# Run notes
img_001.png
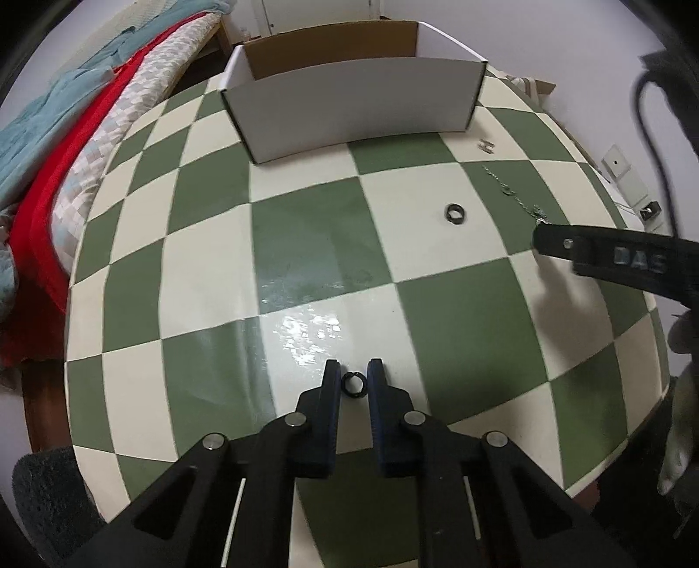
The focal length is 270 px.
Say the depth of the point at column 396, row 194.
16.4 centimeters.

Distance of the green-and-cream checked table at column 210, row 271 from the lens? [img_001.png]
15.5 centimeters.

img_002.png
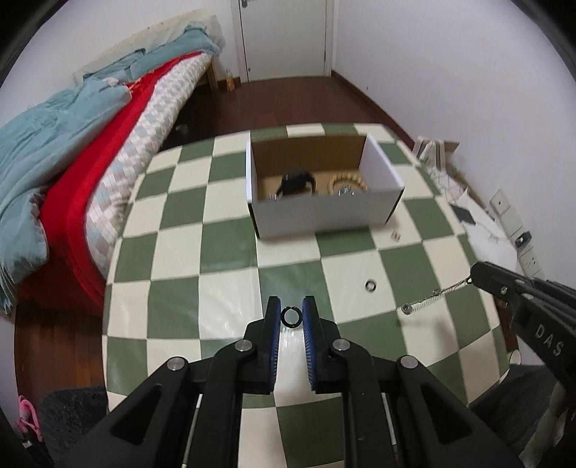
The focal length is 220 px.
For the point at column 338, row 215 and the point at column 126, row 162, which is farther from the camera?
The point at column 126, row 162.

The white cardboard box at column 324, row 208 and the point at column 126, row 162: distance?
48.1 centimeters.

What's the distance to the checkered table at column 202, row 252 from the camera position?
27.7 centimeters.

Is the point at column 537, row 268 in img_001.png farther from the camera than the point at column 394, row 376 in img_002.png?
Yes.

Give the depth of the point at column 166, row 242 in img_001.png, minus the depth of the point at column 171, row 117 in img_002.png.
-43.0 centimeters.

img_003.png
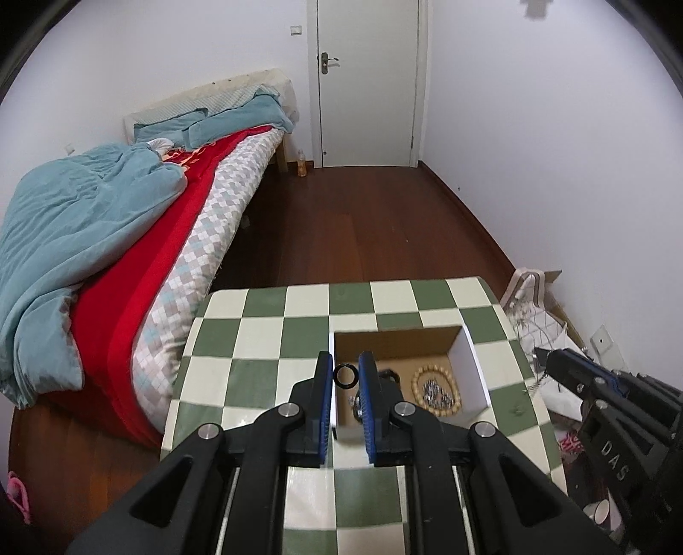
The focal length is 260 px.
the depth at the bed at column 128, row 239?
49.0 centimeters.

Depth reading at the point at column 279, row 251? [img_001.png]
15.6 centimeters.

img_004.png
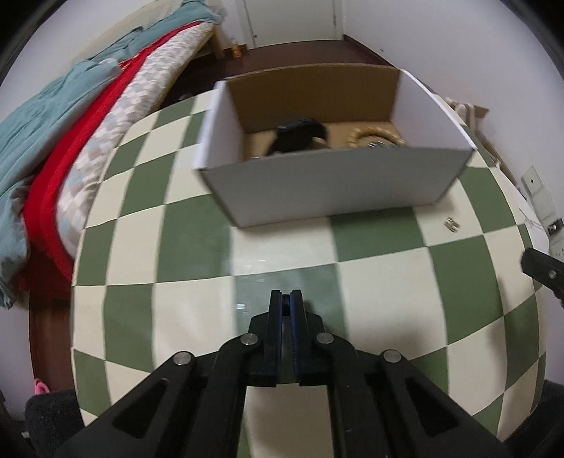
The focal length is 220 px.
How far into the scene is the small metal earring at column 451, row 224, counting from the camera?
14.8 centimeters.

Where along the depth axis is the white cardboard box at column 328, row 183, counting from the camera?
12.8 centimeters.

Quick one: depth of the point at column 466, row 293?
12.5 centimeters.

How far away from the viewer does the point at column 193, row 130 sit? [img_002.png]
127.9 centimeters.

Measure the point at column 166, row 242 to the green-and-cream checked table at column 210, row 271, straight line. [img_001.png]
5.8 centimeters.

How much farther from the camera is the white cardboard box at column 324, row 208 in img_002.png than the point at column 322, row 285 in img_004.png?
10.1 centimeters.

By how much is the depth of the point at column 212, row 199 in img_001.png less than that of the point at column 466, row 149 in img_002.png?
49.7 centimeters.

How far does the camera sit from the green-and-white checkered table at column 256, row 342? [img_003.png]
39.6 centimeters.

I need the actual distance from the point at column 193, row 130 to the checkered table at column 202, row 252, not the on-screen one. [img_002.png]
139.8 centimeters.

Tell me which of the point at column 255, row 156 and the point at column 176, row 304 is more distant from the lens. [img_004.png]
The point at column 255, row 156.

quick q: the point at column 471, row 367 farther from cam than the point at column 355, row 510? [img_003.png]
Yes.

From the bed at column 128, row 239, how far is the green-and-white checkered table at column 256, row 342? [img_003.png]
46.8 centimeters.

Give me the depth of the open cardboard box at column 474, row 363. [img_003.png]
29.0 centimeters.

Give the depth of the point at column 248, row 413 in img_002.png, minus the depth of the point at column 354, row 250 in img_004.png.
2.4 centimeters.

